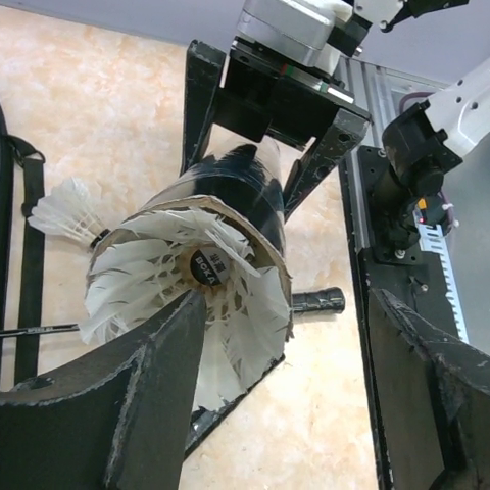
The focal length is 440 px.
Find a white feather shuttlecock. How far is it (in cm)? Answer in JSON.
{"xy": [63, 216], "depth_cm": 43.3}
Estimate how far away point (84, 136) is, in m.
0.54
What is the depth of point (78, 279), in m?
0.45
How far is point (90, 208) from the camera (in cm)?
45.1
